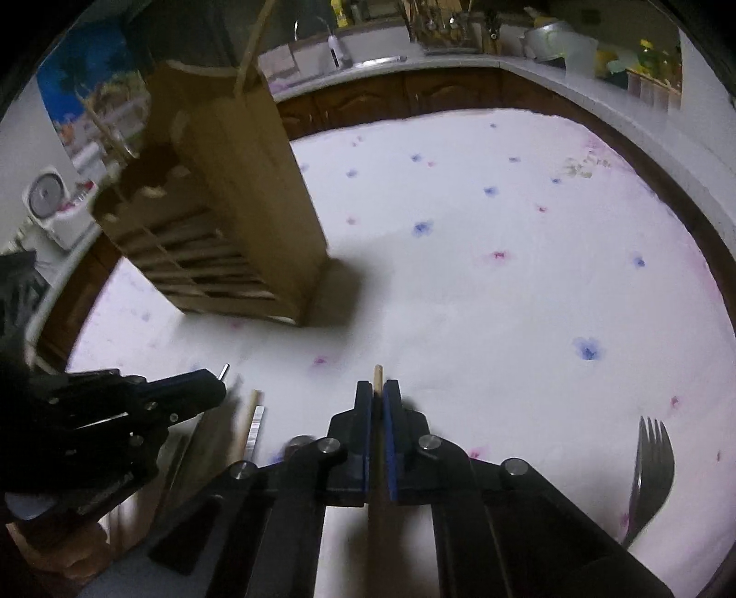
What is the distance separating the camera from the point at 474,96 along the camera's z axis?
30.30 inches

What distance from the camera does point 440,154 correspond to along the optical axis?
10.50 inches

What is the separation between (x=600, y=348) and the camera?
118mm

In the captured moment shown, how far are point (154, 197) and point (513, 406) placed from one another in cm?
20.2

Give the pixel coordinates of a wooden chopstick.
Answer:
(378,375)

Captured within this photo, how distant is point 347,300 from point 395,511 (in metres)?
0.125

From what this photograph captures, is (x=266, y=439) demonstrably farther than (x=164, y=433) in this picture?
Yes

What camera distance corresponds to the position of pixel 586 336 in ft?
0.409

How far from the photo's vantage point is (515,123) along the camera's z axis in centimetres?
27.3

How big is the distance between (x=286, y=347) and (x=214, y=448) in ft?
0.262

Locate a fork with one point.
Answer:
[651, 465]

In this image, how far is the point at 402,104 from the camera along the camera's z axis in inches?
33.49

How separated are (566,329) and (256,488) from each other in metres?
0.160

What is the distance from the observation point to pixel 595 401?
0.344 ft

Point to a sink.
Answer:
(368, 51)

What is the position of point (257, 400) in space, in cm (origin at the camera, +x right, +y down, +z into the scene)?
(-6.8, 5.0, 15.1)

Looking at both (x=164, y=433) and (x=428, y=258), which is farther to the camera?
(x=428, y=258)

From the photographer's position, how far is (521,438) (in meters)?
0.109

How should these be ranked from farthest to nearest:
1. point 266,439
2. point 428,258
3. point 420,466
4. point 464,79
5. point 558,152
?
point 464,79
point 558,152
point 428,258
point 266,439
point 420,466

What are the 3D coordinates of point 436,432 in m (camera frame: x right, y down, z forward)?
(0.029, 0.054, 0.121)
